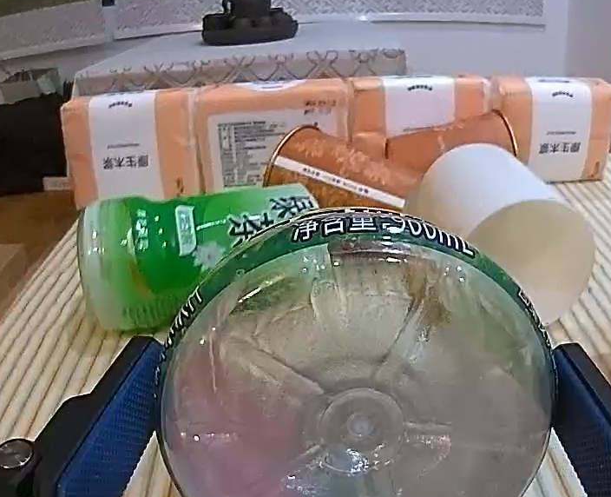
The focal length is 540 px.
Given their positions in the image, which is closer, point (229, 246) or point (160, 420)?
point (160, 420)

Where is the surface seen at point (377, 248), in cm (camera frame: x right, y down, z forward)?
(1.4, 0.0, 10.3)

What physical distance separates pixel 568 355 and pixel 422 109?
0.312 m

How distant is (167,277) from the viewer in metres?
0.243

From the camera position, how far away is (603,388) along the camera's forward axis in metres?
0.089

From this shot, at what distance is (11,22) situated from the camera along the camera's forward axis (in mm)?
1560

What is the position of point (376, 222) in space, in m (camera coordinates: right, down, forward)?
(0.014, -0.005, 0.107)

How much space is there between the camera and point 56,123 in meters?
1.240

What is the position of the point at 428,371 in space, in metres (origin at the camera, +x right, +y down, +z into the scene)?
(0.023, 0.024, 0.099)

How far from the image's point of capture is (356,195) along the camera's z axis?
299 millimetres

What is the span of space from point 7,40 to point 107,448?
1977 mm

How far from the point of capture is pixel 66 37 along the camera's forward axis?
1.600 meters

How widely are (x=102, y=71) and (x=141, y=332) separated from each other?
92.5 cm

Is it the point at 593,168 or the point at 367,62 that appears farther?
the point at 367,62

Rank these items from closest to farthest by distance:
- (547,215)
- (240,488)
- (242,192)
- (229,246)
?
(240,488) < (547,215) < (229,246) < (242,192)

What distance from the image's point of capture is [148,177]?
398 mm

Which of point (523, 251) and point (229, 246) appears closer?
point (523, 251)

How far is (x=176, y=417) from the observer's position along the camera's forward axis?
3.91 inches

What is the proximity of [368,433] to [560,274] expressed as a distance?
0.174 m

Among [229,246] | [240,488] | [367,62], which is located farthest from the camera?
[367,62]

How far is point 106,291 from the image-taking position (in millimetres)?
235

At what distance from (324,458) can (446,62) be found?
1773 mm

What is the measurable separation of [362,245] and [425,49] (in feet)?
5.671
